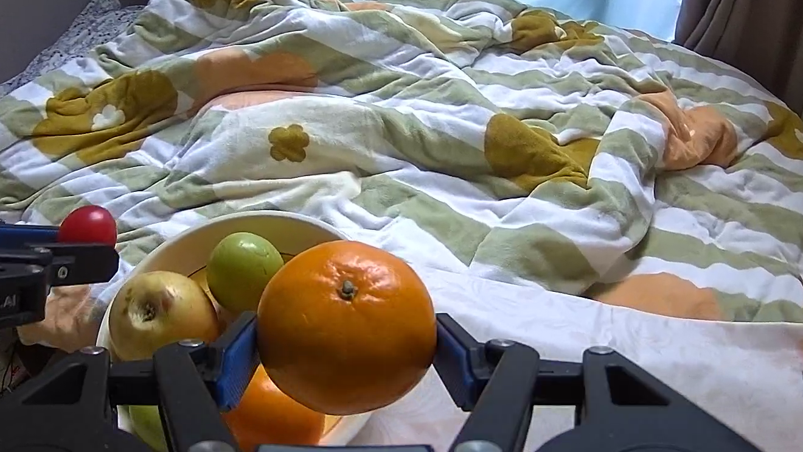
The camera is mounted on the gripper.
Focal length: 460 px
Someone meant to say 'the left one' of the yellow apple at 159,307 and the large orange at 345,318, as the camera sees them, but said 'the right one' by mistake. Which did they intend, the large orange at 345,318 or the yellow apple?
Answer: The yellow apple
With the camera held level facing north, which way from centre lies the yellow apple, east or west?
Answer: West
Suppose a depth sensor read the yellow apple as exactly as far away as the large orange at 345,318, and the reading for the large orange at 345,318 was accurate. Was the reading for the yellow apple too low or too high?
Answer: Too low
